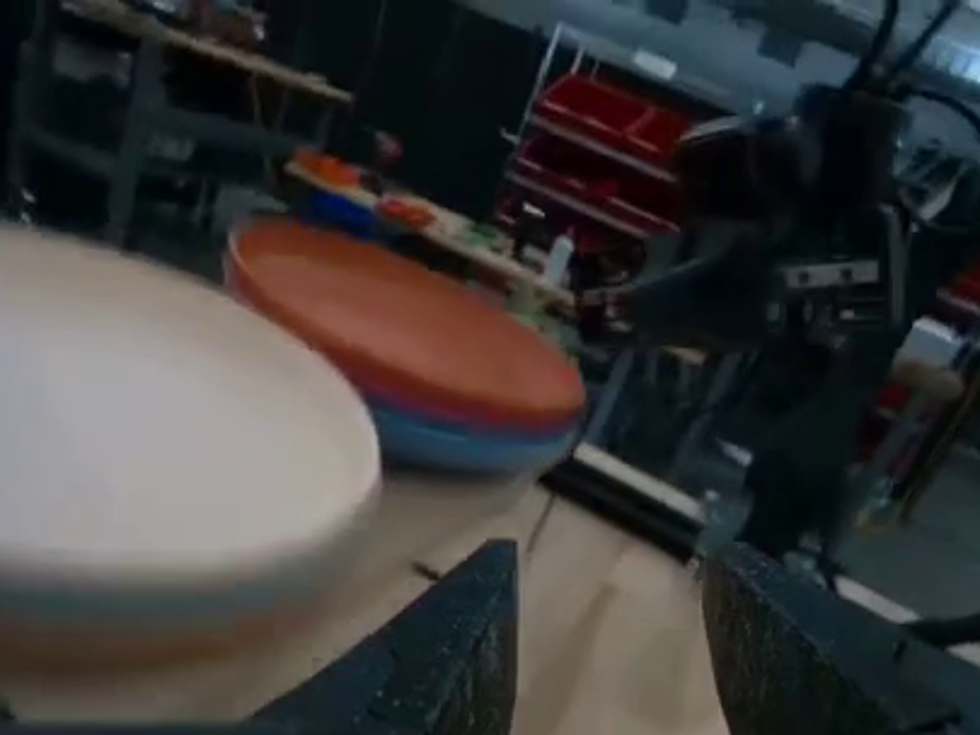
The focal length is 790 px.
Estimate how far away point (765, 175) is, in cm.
40.5
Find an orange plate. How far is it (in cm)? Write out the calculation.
Location: (294, 262)
Endpoints: (230, 255), (580, 410)
Size in the image = √((580 - 230)² + (410 - 255)²) = 383 px
True size ≈ 18.8 cm
Distance = focal length · true size / size in the image = 790 · 18.8 / 383 = 38.8 cm
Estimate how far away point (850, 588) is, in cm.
86.4
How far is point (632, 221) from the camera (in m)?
4.831
